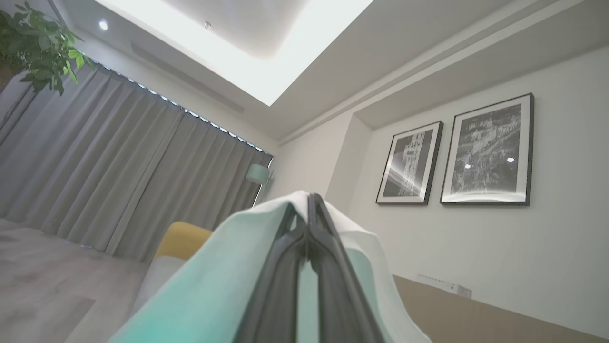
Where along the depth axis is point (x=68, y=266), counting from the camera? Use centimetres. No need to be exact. It's 186 centimetres away.
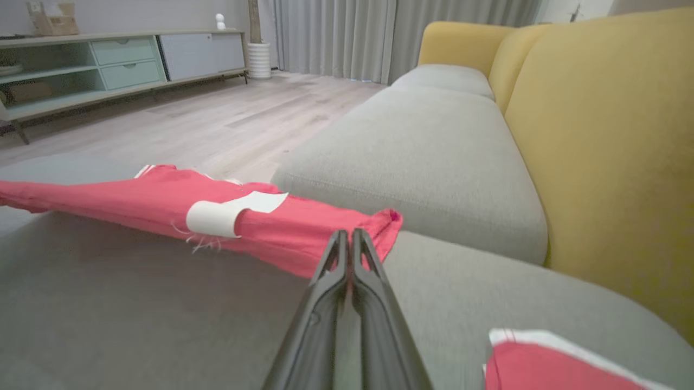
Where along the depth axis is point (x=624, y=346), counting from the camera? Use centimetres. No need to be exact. It's 23 centimetres away.
